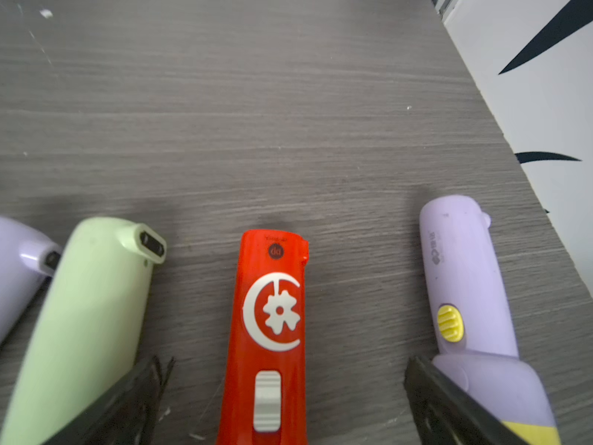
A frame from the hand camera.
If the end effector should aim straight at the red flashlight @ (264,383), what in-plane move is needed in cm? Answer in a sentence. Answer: In the plane at right angles to the fingers, the tool must move to align with the red flashlight by 1 cm left and 1 cm down.
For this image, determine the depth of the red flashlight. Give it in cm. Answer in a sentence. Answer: The distance from the camera to the red flashlight is 10 cm.
